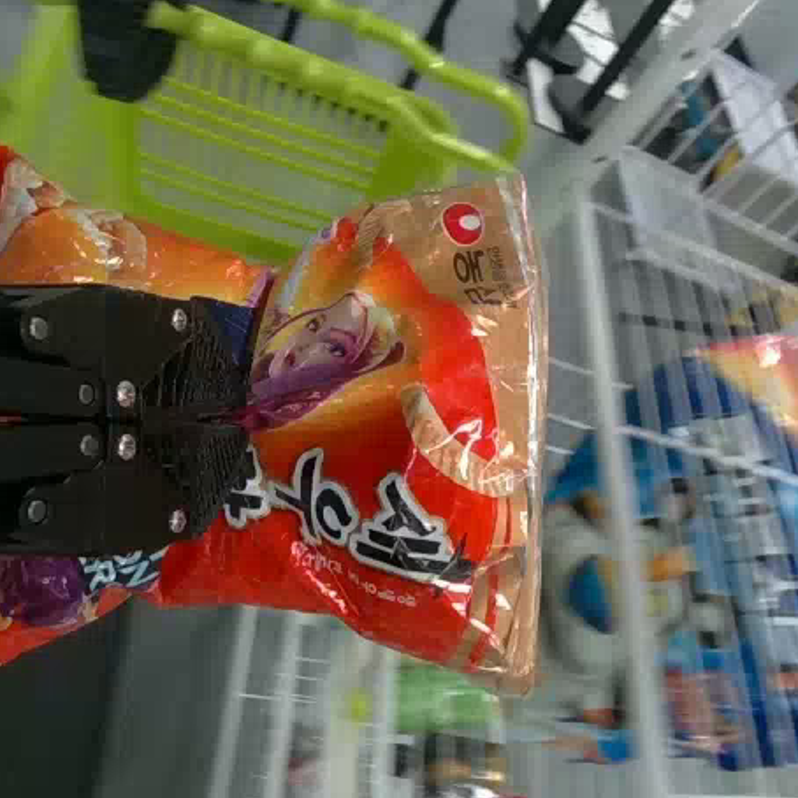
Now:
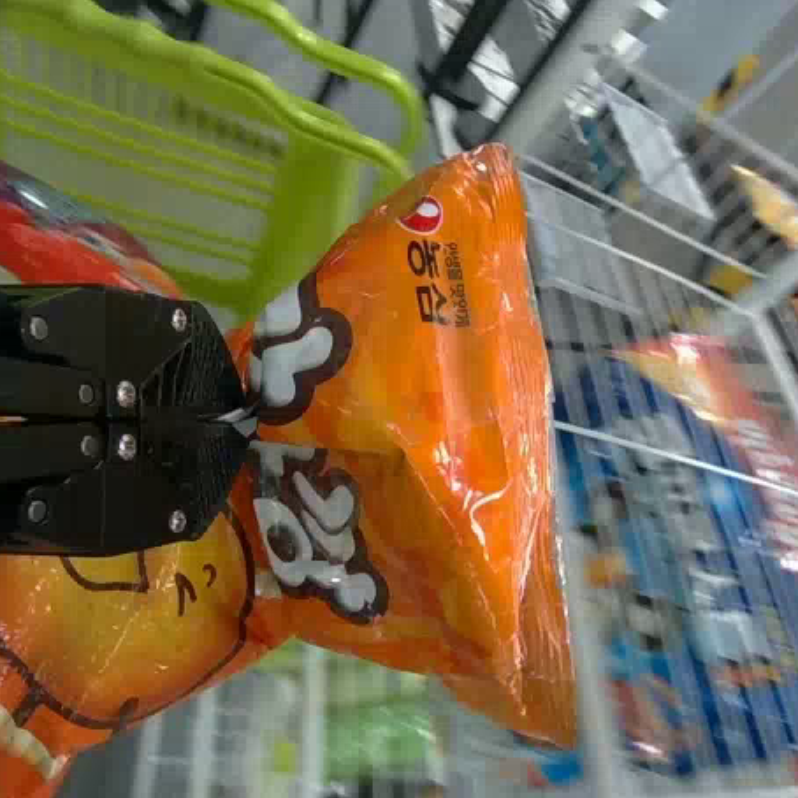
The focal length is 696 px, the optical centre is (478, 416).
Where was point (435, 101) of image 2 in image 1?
[531, 64]
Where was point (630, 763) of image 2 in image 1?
[676, 751]
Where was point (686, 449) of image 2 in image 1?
[758, 452]
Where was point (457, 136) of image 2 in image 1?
[552, 100]
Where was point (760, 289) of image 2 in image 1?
out of view
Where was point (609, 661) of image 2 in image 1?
[664, 652]
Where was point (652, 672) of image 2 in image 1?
[706, 667]
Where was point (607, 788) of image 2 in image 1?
[646, 778]
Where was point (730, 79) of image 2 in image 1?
out of view
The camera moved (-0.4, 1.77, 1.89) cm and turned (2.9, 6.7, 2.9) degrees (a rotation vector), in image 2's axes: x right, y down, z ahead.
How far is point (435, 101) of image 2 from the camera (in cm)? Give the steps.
Same point in image 1: (531, 64)
Lens distortion: small
Corrected for the turn = (531, 64) rotated by (-2.9, -6.7, -2.9) degrees = (433, 107)
Shift in y = 107 - 101 = 6 px, too small to triangulate
Depth ~ 251.7 cm
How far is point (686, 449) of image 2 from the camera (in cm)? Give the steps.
Same point in image 1: (758, 452)
Lens distortion: small
Corrected for the turn = (758, 452) rotated by (-2.9, -6.7, -2.9) degrees = (670, 474)
Shift in y = 474 - 449 = 25 px
Pixels from centre = 474 - 416 = 58 px
Depth = (focal length * move down - pixels from centre * move ahead) / shift = (696 * 1.77 - 58 * 1.89) / 25 = (1231.92 - 109.62) / 25 = 1122.3 / 25 = 44.9 cm
